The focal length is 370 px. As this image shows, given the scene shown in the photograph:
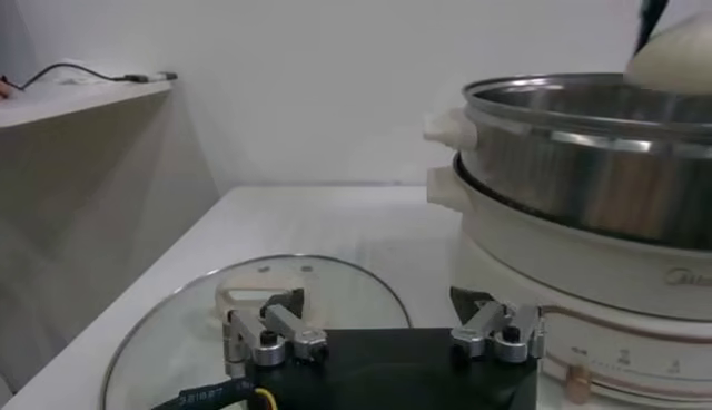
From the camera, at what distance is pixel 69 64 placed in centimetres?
61.3

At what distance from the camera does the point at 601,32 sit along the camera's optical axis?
0.576m

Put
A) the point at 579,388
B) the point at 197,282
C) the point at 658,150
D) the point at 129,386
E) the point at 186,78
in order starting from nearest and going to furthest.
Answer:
the point at 658,150 → the point at 579,388 → the point at 129,386 → the point at 197,282 → the point at 186,78

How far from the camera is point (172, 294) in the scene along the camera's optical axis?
43.1 centimetres

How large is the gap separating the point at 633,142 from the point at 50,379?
49.7cm

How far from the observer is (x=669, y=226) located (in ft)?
0.697

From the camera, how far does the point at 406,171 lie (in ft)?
2.325

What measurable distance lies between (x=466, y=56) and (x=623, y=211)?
1.530 feet

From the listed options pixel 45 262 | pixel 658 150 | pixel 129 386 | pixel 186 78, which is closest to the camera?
pixel 658 150

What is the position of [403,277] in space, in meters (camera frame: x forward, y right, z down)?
(0.451, 0.054, 0.085)

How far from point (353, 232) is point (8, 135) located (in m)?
0.749

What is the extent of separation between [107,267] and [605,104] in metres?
1.024

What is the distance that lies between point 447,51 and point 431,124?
1.127 ft

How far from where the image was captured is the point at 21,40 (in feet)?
2.180

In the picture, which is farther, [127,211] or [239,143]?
[127,211]

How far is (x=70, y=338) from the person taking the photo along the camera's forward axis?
38.31 inches

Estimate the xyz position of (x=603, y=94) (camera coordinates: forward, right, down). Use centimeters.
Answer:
(41.5, 28.0, -13.1)

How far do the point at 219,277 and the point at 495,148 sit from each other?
0.358 meters

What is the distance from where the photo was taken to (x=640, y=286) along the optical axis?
0.782 ft

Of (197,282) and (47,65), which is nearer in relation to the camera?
(197,282)

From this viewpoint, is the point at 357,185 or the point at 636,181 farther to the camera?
the point at 357,185

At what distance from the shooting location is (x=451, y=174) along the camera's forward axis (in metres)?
0.374

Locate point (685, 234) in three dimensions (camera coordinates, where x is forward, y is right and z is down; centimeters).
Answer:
(21.0, 19.0, 1.5)
